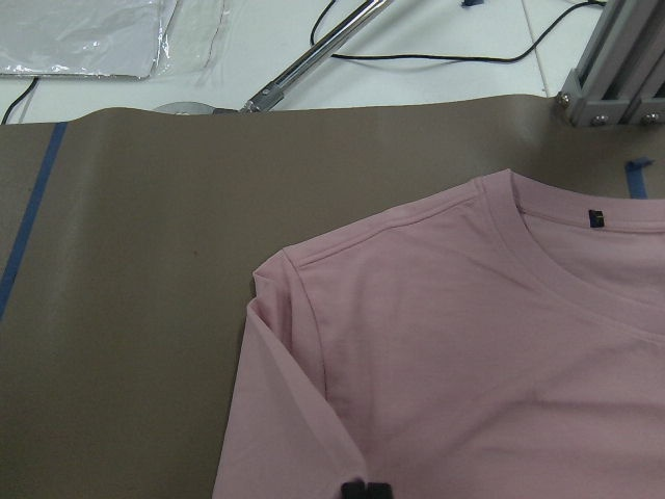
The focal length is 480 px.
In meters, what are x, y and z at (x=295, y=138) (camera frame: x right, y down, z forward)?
(-0.027, -0.081, 0.343)

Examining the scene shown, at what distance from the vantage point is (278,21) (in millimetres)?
559

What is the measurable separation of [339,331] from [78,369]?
0.499 ft

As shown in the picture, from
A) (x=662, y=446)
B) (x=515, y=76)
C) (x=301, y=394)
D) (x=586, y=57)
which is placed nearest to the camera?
(x=301, y=394)

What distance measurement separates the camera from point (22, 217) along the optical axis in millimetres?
330

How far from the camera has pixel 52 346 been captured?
28.6 cm

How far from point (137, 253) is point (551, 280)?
0.834ft

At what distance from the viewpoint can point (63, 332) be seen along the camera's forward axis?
28.9 centimetres

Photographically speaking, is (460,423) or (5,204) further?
(5,204)

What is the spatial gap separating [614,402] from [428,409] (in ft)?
0.312

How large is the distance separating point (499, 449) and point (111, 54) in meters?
0.558

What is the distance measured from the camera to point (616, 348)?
0.852 feet

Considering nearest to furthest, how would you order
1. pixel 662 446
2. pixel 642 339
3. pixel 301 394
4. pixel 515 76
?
pixel 301 394 < pixel 662 446 < pixel 642 339 < pixel 515 76

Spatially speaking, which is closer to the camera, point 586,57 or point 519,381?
point 519,381

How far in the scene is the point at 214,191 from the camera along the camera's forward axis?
328 mm

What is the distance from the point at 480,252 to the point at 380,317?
73 millimetres

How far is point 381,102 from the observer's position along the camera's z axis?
1.612ft

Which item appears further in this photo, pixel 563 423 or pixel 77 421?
pixel 77 421

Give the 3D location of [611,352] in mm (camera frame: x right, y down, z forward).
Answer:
(150, 54, 259)

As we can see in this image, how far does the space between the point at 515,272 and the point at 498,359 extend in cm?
5.3

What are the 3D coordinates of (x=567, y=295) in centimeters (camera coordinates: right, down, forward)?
(13.4, 2.5, 27.5)

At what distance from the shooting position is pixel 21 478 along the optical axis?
0.831ft

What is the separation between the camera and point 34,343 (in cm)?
28.8
